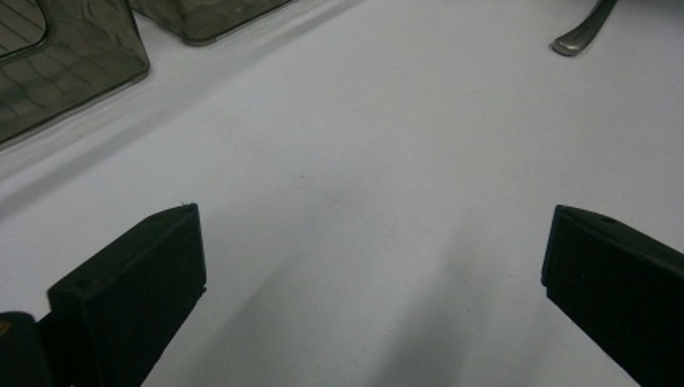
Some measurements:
Estimate how far from the lens the surface at column 486, row 315 is. Roughly is fine.

Looking through the camera, the surface at column 486, row 315 is about 123 millimetres away.

What's the distance between the surface at column 123, row 171 and the surface at column 394, row 173? Roughly is fine.

The distance of the surface at column 123, row 171 from the surface at column 394, row 173 is about 112 millimetres.

Depth-wise, the surface at column 465, row 273 or the surface at column 604, row 212: which comes first?

When the surface at column 465, row 273 and the surface at column 604, row 212 are compared by distance to the camera, the closer is the surface at column 465, row 273.

How far is the surface at column 486, row 315 to the surface at column 465, row 273? Roughly is fine.

Taking depth into account, the surface at column 486, row 315 and the surface at column 465, row 273 are 16 millimetres apart.

How much distance separates the camera from the surface at column 123, row 171? Roughly is fine.

Along the camera's viewing axis, the surface at column 123, row 171 is 140 millimetres out.

For the log: distance between the surface at column 271, row 94 and the surface at column 604, row 212? Roughly is fine.

Going straight from the surface at column 271, row 94 to the surface at column 604, row 212 covers 166 millimetres.

What's the depth to the surface at column 271, row 94? Roughly is fine.

The distance from the camera to the surface at column 271, row 94 is 177 millimetres.

